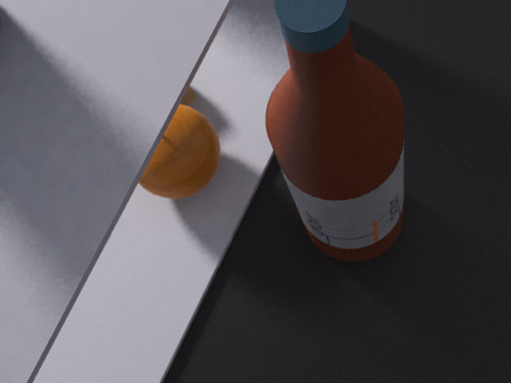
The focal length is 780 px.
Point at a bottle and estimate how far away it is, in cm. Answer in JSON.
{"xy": [337, 133], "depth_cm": 39.1}
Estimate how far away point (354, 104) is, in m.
0.382
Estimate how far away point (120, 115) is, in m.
0.430
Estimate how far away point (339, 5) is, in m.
0.318
